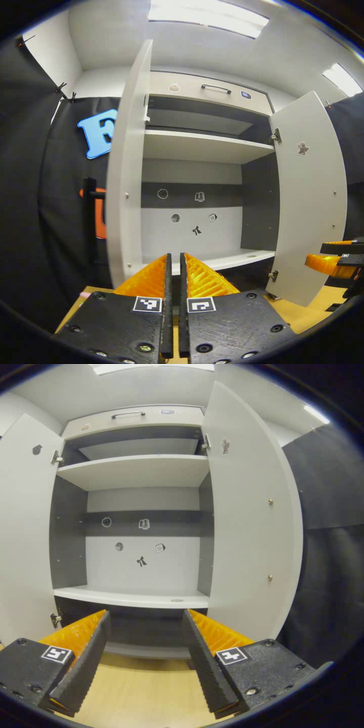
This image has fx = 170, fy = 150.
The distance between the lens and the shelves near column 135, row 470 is 0.45 m.
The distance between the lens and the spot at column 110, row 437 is 0.41 m.
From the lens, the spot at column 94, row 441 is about 0.41 m away.
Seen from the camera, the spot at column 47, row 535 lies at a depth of 0.35 m.
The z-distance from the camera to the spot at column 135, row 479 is 0.53 m.
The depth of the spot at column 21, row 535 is 0.25 m.
